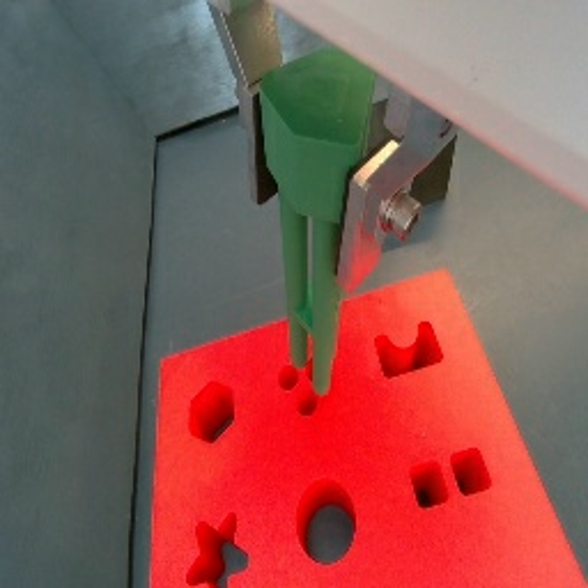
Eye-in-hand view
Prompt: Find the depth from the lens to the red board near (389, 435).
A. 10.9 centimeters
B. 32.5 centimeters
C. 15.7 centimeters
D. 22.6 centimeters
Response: D.

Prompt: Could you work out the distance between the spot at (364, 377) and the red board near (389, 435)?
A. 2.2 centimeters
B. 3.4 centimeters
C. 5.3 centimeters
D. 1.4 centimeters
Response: B.

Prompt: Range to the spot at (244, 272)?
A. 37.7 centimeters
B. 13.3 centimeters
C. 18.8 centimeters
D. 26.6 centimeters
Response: A.

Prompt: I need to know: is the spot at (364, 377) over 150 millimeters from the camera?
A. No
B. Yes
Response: B.

